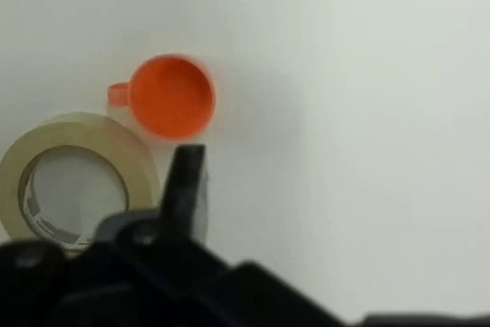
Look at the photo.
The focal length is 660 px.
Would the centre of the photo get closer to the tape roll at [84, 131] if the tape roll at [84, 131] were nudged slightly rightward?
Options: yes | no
yes
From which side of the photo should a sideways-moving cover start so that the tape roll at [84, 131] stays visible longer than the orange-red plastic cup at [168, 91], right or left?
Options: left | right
right
